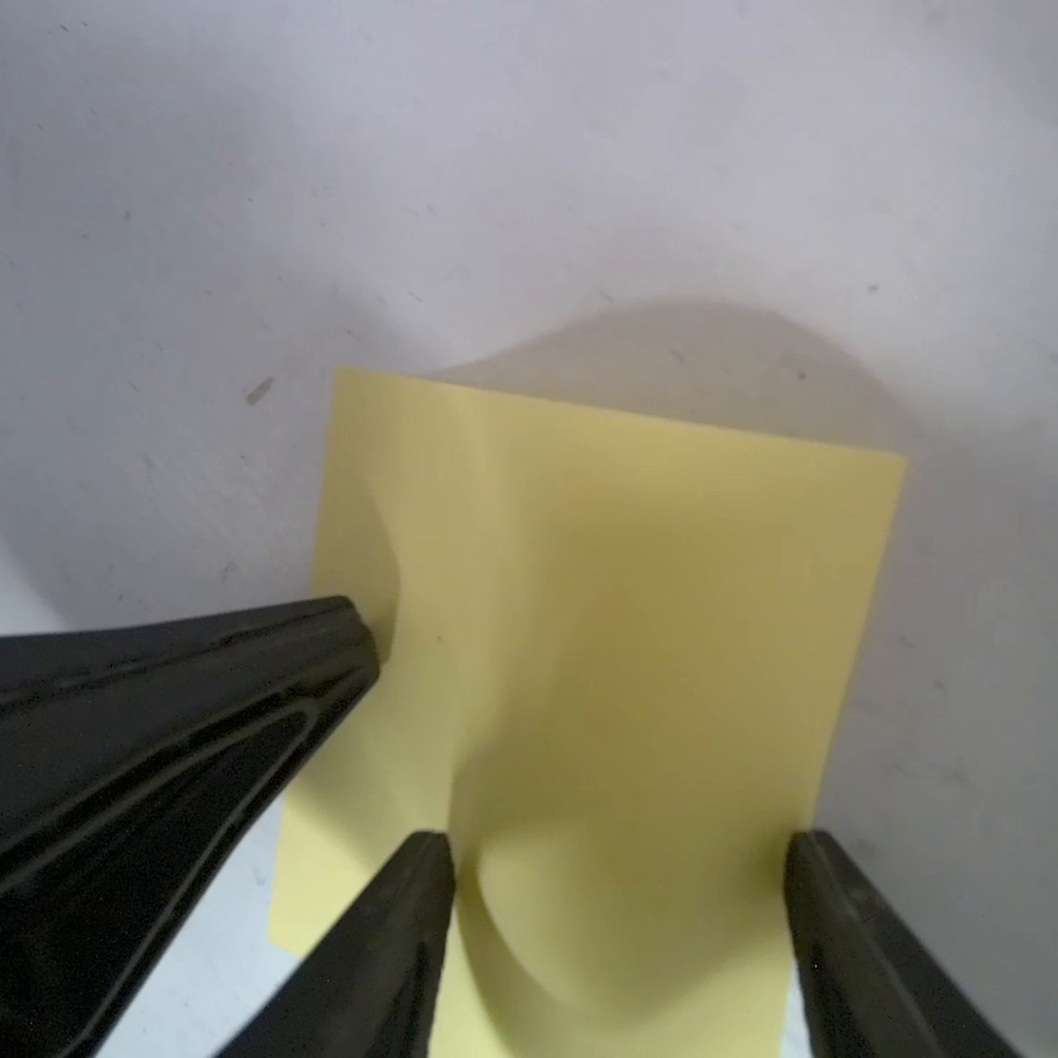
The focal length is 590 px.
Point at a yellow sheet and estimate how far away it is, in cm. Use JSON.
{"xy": [608, 578], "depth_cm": 8.7}
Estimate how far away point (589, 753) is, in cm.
9.1
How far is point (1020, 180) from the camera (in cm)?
7.0
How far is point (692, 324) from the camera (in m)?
0.082
